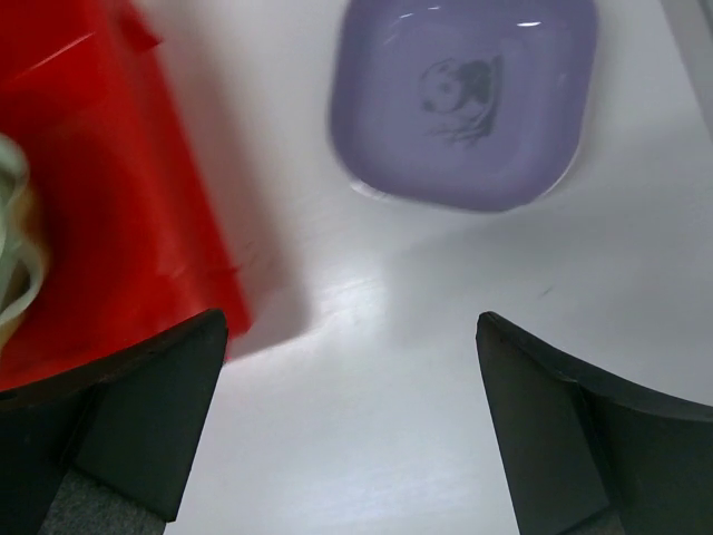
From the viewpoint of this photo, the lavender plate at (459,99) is 0.273 m away.
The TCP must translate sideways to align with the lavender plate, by 0.063 m to the right.
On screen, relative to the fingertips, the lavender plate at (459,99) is higher.
